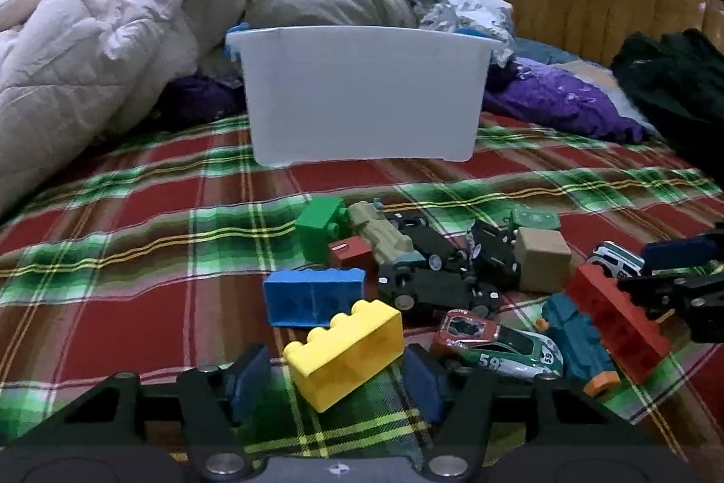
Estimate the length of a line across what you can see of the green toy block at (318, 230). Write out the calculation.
Real size ≈ 3.4 cm
Endpoints: (298, 237), (349, 220)
Size in the image = √((349 - 298)² + (237 - 220)²) = 54 px
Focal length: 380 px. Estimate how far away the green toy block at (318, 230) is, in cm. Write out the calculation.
Depth = focal length · real size / size in the image = 380 · 3.4 / 54 = 23.9 cm
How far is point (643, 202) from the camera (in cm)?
30.3
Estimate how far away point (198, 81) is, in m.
0.518
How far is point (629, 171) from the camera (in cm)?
38.0
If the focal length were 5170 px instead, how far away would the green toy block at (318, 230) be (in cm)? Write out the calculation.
Depth = focal length · real size / size in the image = 5170 · 3.4 / 54 = 325.5 cm
